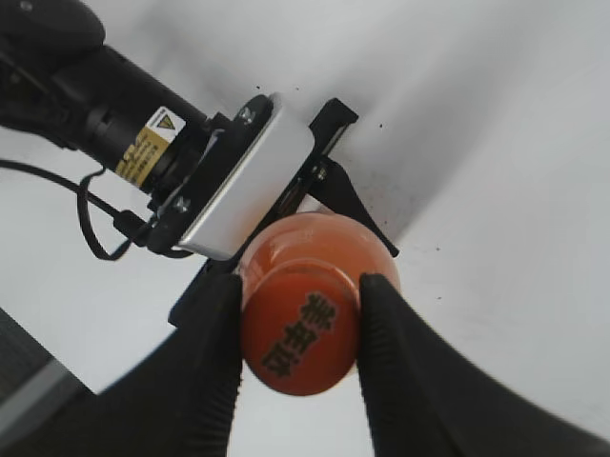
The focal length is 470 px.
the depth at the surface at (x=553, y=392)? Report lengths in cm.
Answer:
About 32.5 cm.
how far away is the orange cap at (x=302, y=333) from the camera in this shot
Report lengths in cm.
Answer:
I'd estimate 10.4 cm.
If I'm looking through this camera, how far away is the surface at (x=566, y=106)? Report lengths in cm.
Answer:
It's 32.0 cm away.
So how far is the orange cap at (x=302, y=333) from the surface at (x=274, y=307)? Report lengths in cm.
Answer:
Around 0.9 cm, point to point.
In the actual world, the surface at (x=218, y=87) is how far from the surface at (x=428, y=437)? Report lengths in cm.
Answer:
It's about 32.9 cm.
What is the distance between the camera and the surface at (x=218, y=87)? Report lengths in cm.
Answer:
Roughly 35.4 cm.
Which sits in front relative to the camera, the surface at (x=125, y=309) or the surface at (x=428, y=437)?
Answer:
The surface at (x=428, y=437) is nearer.
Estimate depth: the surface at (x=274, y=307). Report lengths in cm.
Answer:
Estimated at 10.5 cm.
